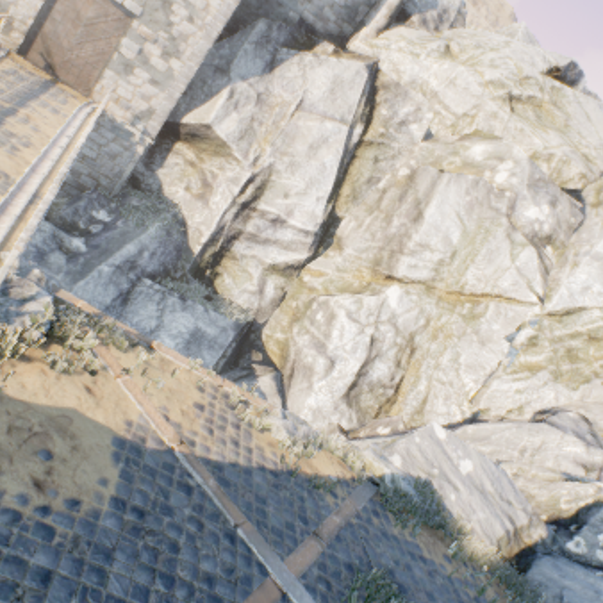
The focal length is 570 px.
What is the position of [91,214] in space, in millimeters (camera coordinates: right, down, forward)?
(-8868, -3765, 24490)

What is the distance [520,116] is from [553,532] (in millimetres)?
19249

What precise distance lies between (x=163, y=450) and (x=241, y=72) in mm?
21487

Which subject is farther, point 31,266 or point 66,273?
point 66,273

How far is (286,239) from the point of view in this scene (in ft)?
81.4

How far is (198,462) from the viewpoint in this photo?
8.36 metres

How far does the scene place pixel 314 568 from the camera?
8081mm

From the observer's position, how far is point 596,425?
57.4 feet

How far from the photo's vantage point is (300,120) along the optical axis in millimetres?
25561

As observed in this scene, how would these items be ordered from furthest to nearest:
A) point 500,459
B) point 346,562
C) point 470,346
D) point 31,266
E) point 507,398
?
1. point 470,346
2. point 507,398
3. point 500,459
4. point 31,266
5. point 346,562

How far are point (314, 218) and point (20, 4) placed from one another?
1413 centimetres

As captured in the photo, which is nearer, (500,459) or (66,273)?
(500,459)

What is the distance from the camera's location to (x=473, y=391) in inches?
775

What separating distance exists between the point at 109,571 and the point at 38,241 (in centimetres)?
1958

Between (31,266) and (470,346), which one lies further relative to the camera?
(470,346)

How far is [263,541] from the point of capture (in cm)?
782

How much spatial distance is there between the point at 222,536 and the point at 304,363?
581 inches

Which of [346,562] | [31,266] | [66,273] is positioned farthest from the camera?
[66,273]

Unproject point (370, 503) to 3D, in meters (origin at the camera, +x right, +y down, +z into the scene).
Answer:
(1.25, 3.57, 10.39)

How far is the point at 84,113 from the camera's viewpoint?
20981 millimetres

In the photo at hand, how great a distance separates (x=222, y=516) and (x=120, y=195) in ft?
67.2

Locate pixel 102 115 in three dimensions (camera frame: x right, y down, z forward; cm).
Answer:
(-837, -796, 2405)

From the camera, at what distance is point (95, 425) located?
306 inches
